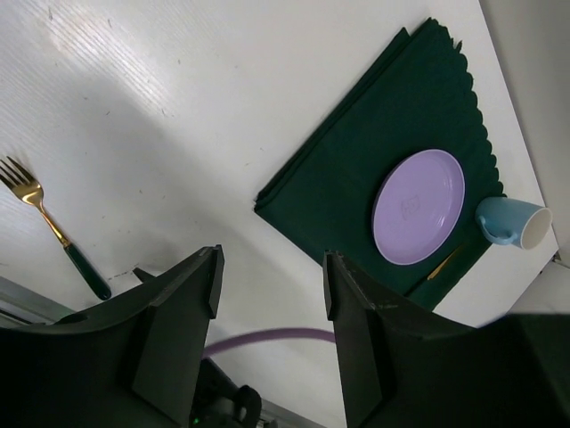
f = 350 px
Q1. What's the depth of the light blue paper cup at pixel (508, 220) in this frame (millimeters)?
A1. It's about 618 mm away.

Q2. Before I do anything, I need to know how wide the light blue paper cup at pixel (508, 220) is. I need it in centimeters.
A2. 8.3 cm

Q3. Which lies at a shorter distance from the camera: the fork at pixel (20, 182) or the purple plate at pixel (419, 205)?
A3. The fork, by the look of it.

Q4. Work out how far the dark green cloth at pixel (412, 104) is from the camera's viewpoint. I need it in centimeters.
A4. I'd estimate 52.1 cm.

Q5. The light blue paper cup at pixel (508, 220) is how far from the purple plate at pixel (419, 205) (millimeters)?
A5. About 171 mm.

